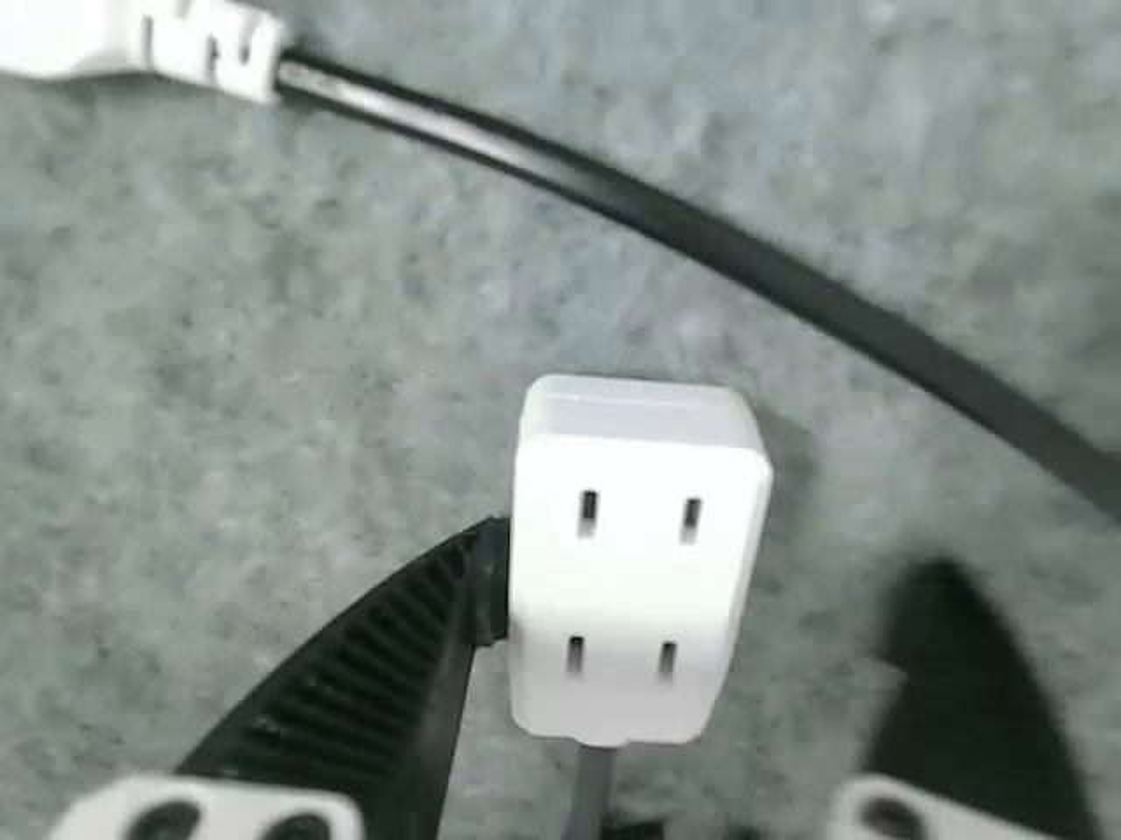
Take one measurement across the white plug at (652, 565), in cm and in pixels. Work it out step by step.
Actual span ≈ 3.2 cm
Opposite edges: (511, 557), (751, 572)
Span in the image = √((751 − 511)² + (572 − 557)²) = 240 px
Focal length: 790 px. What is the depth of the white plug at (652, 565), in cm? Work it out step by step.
Depth = focal length × actual span ÷ span in the image = 790 × 3.2 ÷ 240 = 10.5 cm
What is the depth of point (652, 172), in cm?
9.4
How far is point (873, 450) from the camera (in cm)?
10.5
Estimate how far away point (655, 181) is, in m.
0.094
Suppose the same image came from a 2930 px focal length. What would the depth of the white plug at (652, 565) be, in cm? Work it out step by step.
Depth = focal length × actual span ÷ span in the image = 2930 × 3.2 ÷ 240 = 39.1 cm
